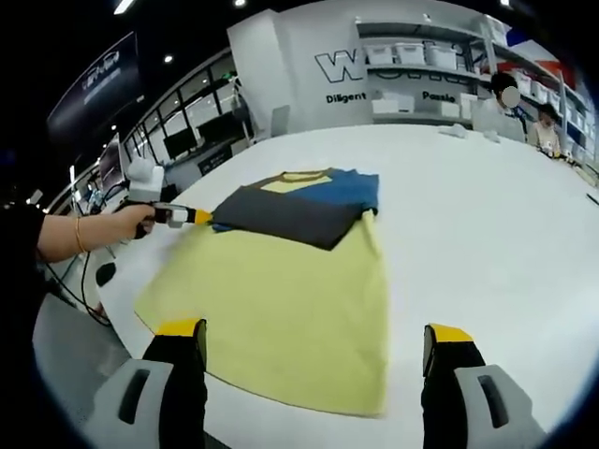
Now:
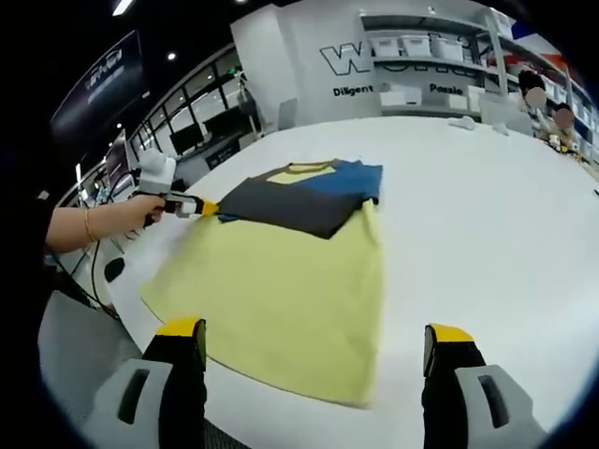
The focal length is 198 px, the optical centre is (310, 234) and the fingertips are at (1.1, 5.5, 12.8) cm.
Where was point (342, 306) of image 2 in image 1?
[343, 318]
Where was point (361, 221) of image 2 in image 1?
[362, 231]
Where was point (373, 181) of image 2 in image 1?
[371, 190]
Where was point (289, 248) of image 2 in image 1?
[286, 259]
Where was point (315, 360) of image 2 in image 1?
[317, 374]
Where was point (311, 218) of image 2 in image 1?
[310, 228]
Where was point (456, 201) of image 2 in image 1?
[449, 210]
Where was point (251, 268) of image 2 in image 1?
[246, 279]
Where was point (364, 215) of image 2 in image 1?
[364, 226]
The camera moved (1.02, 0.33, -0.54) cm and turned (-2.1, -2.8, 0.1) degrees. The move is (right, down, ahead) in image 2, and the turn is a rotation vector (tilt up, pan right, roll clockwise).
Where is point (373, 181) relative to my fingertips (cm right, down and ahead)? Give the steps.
Match in image 1: (371, 190)
Lens distortion: small
Corrected for the turn = (371, 190) rotated by (2.1, 2.8, -0.1) degrees = (382, 181)
Disparity in x = 382 - 373 = 9 px, too small to triangulate
Estimated depth ~ 31.6 cm
Right of the camera ~ 10.8 cm
Down from the camera ~ -9.1 cm
Offset = (right, down, depth) - fingertips = (10.8, -9.1, 31.6) - (1.1, 5.5, 12.8) = (9.7, -14.6, 18.8) cm
Would closing now pinch that exact spot? no
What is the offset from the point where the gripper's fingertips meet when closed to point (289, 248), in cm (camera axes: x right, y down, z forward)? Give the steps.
Match in image 1: (286, 259)
Lens distortion: small
Corrected for the turn = (286, 259) rotated by (2.1, 2.8, -0.1) degrees = (296, 252)
Disparity in x = 296 - 289 = 7 px, too small to triangulate
Estimated depth ~ 24.9 cm
Right of the camera = (x - centre x) * depth / focal length = (289 - 310) * 24.9 / 198 = -2.6 cm
Down from the camera = (y - centre y) * depth / focal length = (248 - 234) * 24.9 / 198 = 1.8 cm
Offset = (right, down, depth) - fingertips = (-2.6, 1.8, 24.9) - (1.1, 5.5, 12.8) = (-3.7, -3.7, 12.1) cm
Would closing now pinch that exact spot? no
